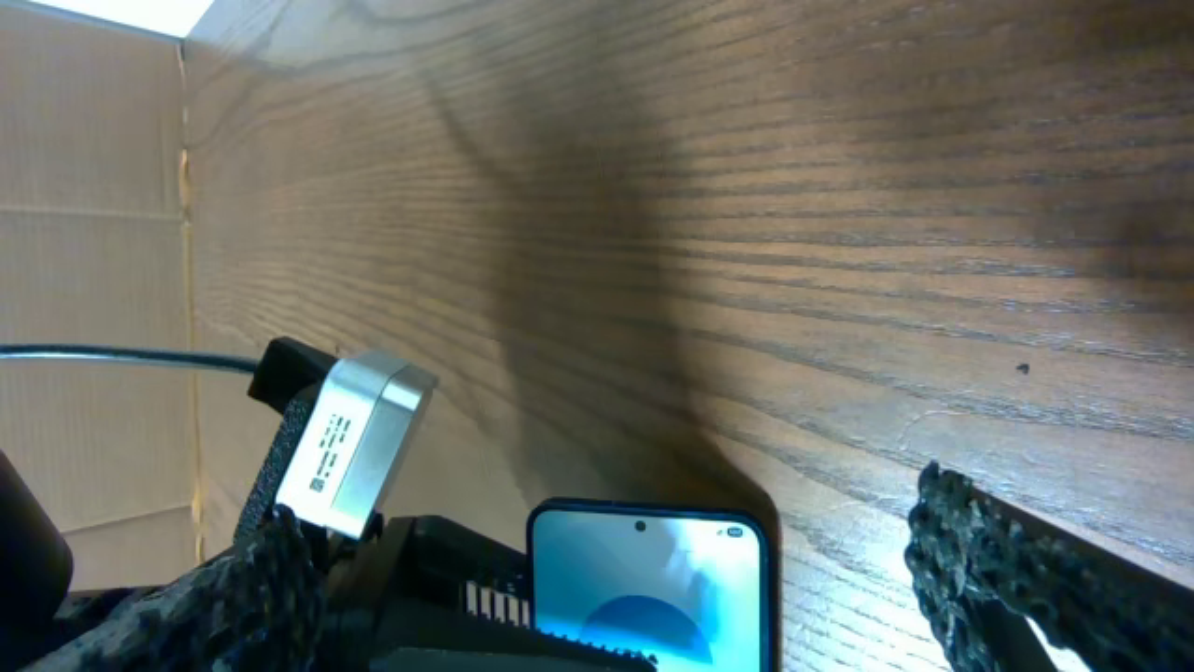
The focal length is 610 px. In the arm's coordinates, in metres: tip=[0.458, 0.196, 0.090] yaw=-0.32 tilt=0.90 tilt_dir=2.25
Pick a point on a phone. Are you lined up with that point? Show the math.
Phone: pixel (648, 572)
Where the gripper would land if it went straight down: (854, 467)
Gap right in the picture ~ -0.052 m
Gap up in the picture ~ -0.036 m
Picture right, in the arm's axes = (cos(yaw), sin(yaw)) = (cos(-0.32), sin(-0.32)) = (0.949, -0.315)
Picture up, in the arm's axes = (-sin(yaw), cos(yaw)) = (0.315, 0.949)
Move = gap right * picture right + gap up * picture up = -0.052 * (0.949, -0.315) + (-0.036) * (0.315, 0.949) = (-0.061, -0.018) m
Target = tip + move = (0.458, 0.196) + (-0.061, -0.018) = (0.397, 0.178) m
Length of the move = sqrt((-0.061)**2 + (-0.018)**2) = 0.064 m
Lined up (within 0.02 m)? 0.064 >= 0.02, so no
